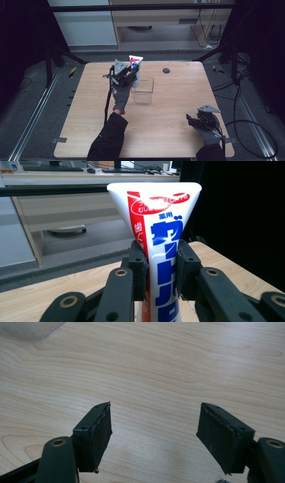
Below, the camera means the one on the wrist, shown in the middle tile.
1. Looking at this photo, what's the depth of pixel 181,278 in centimetres? Answer in JSON.
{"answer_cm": 8.2}
2. the depth at pixel 24,289 in centimetres? Answer in JSON.
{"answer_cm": 35.1}
3. The tube at 161,238 — depth in centimetres? Answer in JSON.
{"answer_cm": 8.5}
4. In this picture, how far from the camera is pixel 262,290 in centimetres? Answer in JSON.
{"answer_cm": 39.1}
5. Does the gap between the lens and pixel 181,275 exceed 6 centimeters? Answer in JSON.
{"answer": true}
6. Quick check: how far is the tube at 161,238 from pixel 181,278 in centimetres? Answer in JSON.
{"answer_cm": 2.5}
